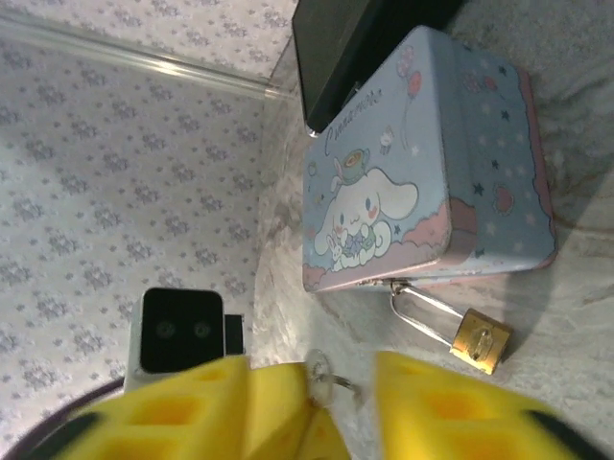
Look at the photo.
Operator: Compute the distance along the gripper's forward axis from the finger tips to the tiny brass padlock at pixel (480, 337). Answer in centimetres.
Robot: 9.4 centimetres
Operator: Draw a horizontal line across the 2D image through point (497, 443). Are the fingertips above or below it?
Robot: Above
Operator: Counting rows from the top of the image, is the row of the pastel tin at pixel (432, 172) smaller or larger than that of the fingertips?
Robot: Smaller
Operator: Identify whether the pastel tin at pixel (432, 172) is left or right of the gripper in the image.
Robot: Right
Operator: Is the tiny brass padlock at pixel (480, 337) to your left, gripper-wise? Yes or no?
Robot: No
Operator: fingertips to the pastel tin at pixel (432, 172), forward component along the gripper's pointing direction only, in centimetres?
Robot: 10.4 centimetres
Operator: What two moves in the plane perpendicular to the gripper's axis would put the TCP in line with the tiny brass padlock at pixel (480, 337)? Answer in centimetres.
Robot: Right 9.6 centimetres; down 7.5 centimetres
